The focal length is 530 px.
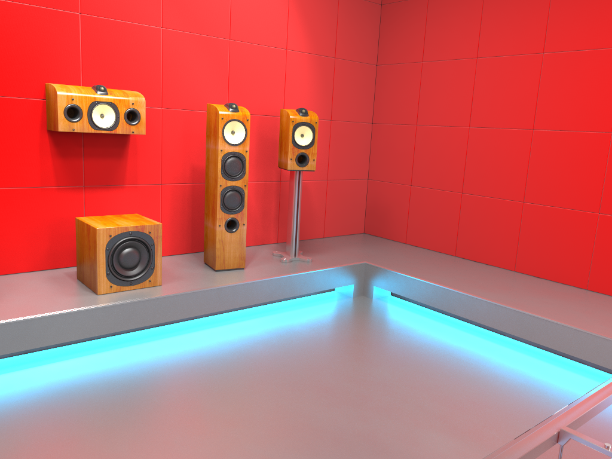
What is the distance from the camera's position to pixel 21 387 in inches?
90.6

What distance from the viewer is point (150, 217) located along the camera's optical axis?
3546mm

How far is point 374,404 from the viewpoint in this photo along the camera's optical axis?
7.61 feet

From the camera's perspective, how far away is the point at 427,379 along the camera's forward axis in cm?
259

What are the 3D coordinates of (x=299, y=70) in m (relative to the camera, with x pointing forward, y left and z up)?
(4.12, 0.05, 1.23)

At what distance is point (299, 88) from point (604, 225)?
7.72 ft

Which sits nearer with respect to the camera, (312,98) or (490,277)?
(490,277)

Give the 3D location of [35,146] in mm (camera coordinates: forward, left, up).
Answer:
(3027, 1545, 476)

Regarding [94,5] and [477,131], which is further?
[477,131]

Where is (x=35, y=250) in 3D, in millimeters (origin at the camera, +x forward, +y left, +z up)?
(3126, 1595, -122)

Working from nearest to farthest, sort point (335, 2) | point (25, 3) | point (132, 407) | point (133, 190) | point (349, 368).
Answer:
point (132, 407)
point (349, 368)
point (25, 3)
point (133, 190)
point (335, 2)

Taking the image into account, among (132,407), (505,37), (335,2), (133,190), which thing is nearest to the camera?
(132,407)

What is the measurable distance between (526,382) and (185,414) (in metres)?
1.64

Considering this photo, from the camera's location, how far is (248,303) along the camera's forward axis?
3.21 metres

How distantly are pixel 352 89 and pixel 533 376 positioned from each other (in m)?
2.76

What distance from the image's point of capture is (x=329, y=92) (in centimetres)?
435

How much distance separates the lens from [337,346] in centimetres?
293

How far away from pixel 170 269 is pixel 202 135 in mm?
981

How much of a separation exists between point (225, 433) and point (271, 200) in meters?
2.35

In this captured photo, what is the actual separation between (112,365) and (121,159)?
54.3 inches

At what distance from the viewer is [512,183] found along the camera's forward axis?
3.75m

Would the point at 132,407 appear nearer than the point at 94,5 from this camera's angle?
Yes

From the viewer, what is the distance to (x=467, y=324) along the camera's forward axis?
340cm
